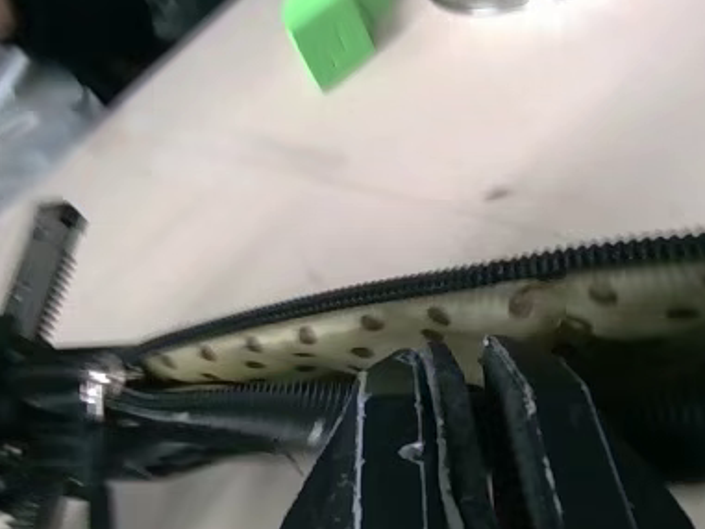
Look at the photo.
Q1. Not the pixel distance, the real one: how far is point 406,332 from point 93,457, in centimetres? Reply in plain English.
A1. It's about 10.4 cm.

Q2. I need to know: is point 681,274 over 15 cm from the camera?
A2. no

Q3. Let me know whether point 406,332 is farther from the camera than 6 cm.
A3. yes

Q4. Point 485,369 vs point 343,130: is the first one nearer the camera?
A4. yes

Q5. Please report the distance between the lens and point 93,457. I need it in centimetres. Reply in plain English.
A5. That's 17.5 cm.

